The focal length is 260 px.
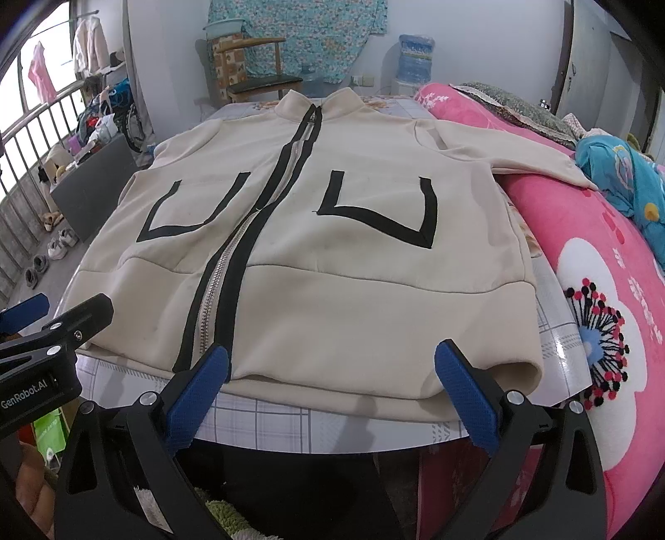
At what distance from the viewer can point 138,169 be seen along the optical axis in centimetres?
113.8

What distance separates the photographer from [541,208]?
0.805 ft

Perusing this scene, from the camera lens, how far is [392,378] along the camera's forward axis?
157 mm

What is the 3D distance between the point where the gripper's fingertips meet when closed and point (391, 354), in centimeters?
6.0

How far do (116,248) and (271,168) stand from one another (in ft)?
0.691

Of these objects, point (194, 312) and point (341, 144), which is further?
point (341, 144)

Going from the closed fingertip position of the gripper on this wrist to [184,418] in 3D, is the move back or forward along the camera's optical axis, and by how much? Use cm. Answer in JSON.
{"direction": "back", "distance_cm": 6.5}

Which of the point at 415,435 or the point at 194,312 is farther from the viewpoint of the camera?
the point at 194,312

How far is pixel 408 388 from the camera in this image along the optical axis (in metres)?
0.151

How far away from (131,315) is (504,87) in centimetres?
257.9

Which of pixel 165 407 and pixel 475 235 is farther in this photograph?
pixel 475 235

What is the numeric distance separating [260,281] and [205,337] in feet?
0.194

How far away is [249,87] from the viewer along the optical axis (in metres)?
1.102

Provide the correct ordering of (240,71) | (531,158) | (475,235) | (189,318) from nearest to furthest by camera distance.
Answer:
(189,318) < (475,235) < (531,158) < (240,71)

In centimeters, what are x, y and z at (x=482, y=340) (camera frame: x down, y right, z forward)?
(4.5, 10.4, 14.8)

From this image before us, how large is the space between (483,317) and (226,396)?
19.5cm

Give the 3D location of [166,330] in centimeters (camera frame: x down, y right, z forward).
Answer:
(4.5, -12.8, 16.9)

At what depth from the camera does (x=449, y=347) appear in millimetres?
95

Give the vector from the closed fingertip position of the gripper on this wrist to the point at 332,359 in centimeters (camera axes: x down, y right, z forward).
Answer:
(2.1, 0.1, 3.7)

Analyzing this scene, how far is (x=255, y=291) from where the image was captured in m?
0.184

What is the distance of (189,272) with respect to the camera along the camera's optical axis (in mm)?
203

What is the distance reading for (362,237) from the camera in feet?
0.706

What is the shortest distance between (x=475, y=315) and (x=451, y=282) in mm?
36

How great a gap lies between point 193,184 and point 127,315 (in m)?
0.184

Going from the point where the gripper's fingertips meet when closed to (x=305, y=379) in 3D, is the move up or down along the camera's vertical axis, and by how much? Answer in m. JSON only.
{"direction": "down", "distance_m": 0.031}

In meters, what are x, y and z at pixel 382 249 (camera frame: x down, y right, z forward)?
(-0.021, 0.045, 0.212)

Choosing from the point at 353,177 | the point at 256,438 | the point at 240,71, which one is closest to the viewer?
the point at 256,438
